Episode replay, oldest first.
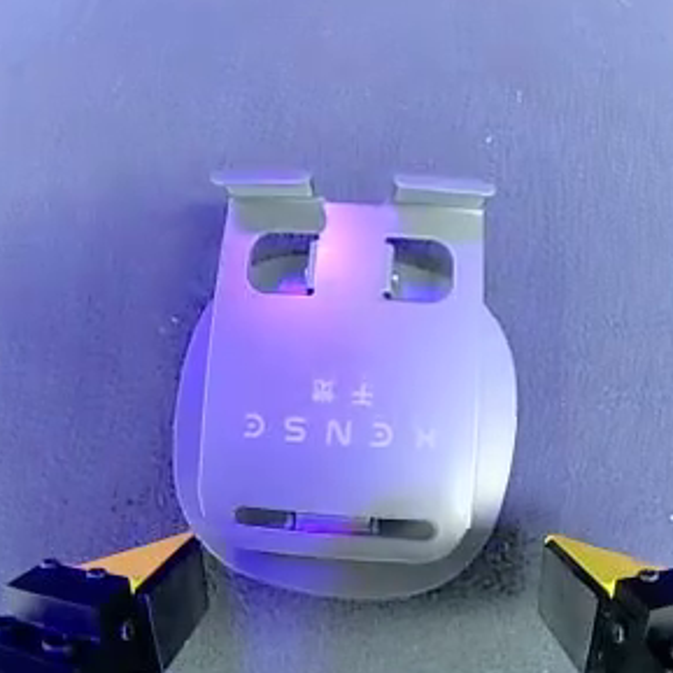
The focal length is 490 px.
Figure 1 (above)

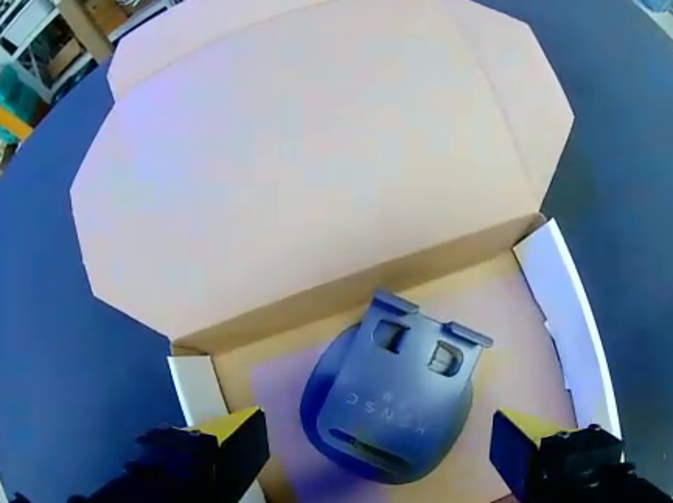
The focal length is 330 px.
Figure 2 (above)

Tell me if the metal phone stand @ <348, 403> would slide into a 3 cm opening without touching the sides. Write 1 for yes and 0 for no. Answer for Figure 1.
0
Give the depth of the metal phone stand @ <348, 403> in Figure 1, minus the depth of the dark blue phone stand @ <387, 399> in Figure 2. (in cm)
-4.1
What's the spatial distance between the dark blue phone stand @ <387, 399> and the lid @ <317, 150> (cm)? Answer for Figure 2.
11.0
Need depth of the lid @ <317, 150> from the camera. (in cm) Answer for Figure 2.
12.0
